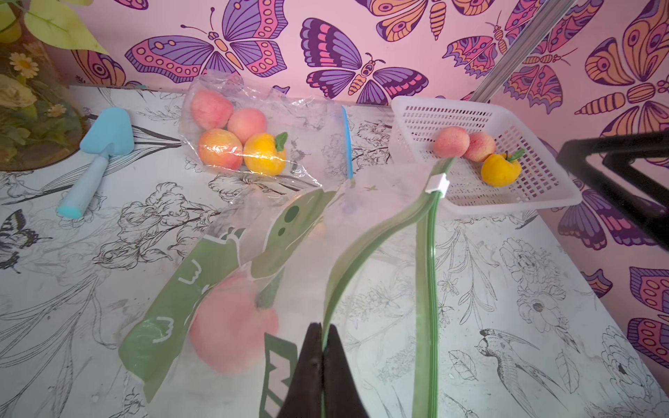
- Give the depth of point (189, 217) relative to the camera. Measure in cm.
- around 36 centimeters
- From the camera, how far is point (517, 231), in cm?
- around 52 centimeters
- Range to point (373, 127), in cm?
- around 59 centimeters
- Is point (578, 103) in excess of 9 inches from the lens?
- yes
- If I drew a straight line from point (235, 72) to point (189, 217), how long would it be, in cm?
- around 33 centimeters
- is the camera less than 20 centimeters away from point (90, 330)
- no
